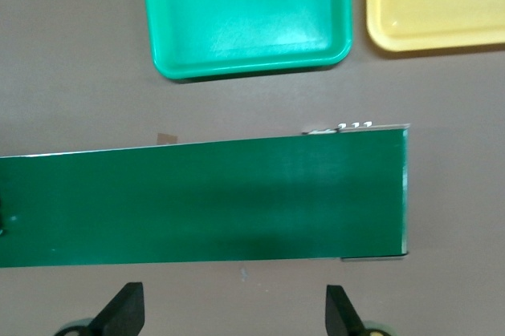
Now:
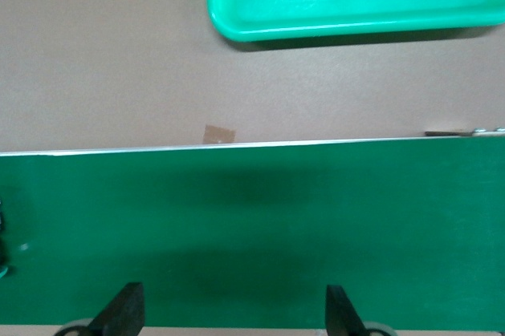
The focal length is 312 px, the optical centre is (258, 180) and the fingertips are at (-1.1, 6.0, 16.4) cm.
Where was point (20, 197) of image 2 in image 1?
[11, 185]
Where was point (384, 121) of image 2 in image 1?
[273, 125]
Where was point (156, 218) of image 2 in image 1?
[120, 193]
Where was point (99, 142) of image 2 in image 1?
[77, 146]
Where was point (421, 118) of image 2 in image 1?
[296, 122]
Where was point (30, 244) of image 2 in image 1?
[18, 217]
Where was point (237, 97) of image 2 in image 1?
[177, 114]
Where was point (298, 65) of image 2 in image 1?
[215, 91]
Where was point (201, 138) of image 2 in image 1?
[155, 141]
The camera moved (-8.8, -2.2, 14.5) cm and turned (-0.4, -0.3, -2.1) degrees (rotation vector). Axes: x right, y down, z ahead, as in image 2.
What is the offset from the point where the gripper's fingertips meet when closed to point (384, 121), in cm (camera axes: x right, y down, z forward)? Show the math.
Same point in image 1: (273, 125)
Lens distortion: small
With the camera's turn undone = (273, 125) rotated by (0.4, 0.3, 2.1) degrees = (277, 123)
Disparity in x = 277 - 384 = -107 px
Pixels from centre = 277 - 258 = 19 px
Depth = (focal length * move right - pixels from centre * move ahead) / disparity = (312 * (-8.8) - 19 * 14.5) / (-107) = (-2745.6 - 275.5) / (-107) = -3021.1 / (-107) = 28.2 cm
Right of the camera ≈ 11.6 cm
Down from the camera ≈ -5.4 cm
From the fingertips = (right, down, depth) - fingertips = (11.6, -5.4, 28.2) - (-1.1, 6.0, 16.4) = (12.7, -11.4, 11.8) cm
Between the fingers? no
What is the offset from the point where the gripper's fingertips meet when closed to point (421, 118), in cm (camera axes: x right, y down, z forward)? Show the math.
Same point in image 1: (296, 122)
Lens distortion: small
With the camera's turn undone = (296, 122) rotated by (0.4, 0.3, 2.1) degrees = (300, 121)
Disparity in x = 300 - 421 = -121 px
Pixels from centre = 300 - 258 = 42 px
Depth = (focal length * move right - pixels from centre * move ahead) / disparity = (312 * (-8.8) - 42 * 14.5) / (-121) = (-2745.6 - 609) / (-121) = -3354.6 / (-121) = 27.7 cm
Right of the camera ≈ 14.6 cm
Down from the camera ≈ -5.6 cm
From the fingertips = (right, down, depth) - fingertips = (14.6, -5.6, 27.7) - (-1.1, 6.0, 16.4) = (15.7, -11.6, 11.3) cm
Between the fingers? no
